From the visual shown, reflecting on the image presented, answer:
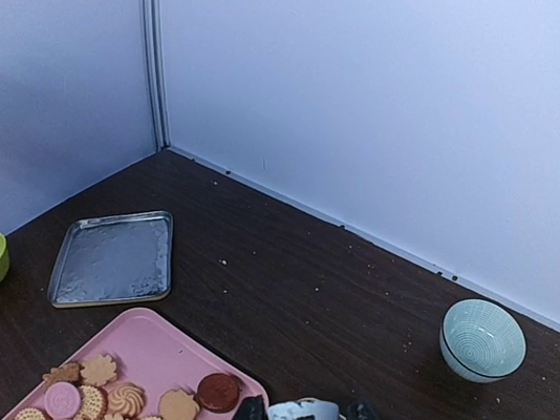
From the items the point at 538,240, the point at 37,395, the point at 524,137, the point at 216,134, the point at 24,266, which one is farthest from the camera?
the point at 216,134

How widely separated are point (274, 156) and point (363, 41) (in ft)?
0.89

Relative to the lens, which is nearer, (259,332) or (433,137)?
(259,332)

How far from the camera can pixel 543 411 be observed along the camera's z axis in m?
0.30

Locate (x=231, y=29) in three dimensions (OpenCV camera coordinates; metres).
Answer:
(-0.089, -0.315, 0.569)

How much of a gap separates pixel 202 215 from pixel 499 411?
1.726 ft

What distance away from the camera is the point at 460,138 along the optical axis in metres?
0.42

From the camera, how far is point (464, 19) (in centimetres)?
35.0

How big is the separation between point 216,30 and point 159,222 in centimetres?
35.4

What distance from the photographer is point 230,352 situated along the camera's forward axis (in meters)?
0.39

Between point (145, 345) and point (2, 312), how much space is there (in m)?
0.24

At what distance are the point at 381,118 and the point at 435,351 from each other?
0.33 metres

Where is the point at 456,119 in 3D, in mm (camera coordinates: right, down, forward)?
(229, -121, 416)

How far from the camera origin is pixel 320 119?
54.8cm

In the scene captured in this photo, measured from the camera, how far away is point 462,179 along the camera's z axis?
44.6 centimetres

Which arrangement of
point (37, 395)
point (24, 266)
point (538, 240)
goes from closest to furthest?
point (37, 395), point (538, 240), point (24, 266)

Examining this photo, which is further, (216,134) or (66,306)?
(216,134)

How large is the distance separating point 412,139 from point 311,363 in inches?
12.83

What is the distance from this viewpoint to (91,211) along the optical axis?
0.59 m

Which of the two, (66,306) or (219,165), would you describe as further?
(219,165)

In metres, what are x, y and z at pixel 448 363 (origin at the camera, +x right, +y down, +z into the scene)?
(0.185, 0.170, 0.337)

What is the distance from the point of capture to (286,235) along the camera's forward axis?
1.840ft

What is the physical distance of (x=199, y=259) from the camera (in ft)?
1.67
